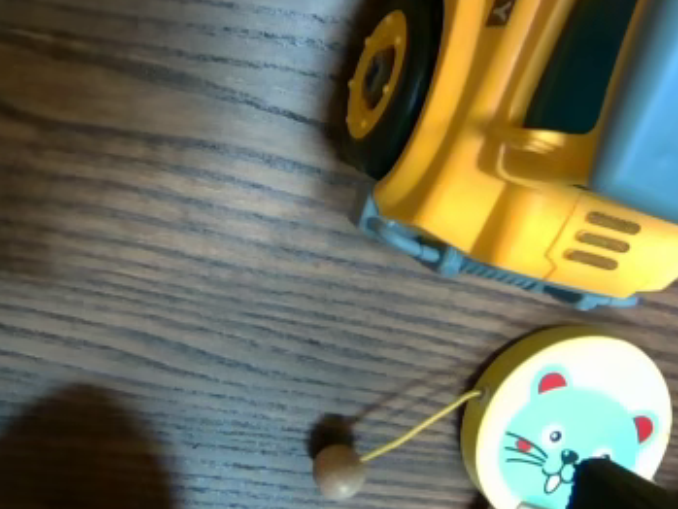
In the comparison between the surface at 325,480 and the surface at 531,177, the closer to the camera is the surface at 531,177.
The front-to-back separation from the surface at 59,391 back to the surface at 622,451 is 0.028m.
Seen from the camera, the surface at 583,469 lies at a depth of 0.096m.
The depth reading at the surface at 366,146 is 0.106m.
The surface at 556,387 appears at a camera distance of 0.149m.
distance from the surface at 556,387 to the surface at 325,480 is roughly 0.056m
